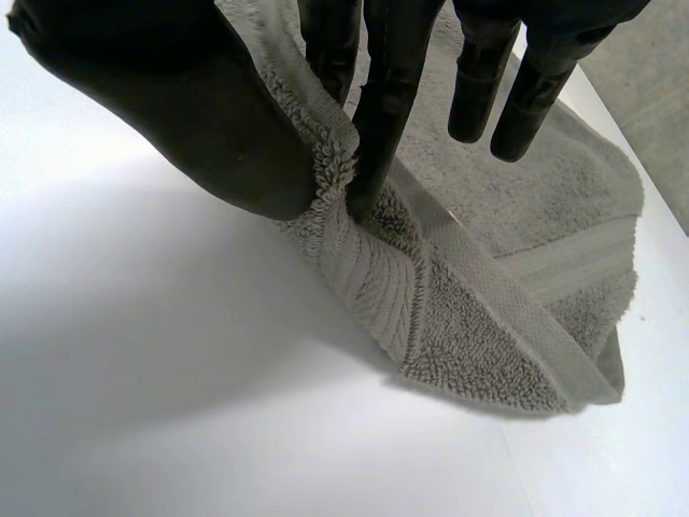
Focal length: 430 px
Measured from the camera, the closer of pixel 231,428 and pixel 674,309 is pixel 231,428.
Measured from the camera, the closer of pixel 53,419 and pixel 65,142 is pixel 53,419.
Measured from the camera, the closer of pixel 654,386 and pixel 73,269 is pixel 73,269.
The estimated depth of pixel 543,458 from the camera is 7.6 inches.
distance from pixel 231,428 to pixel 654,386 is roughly 11.9 inches
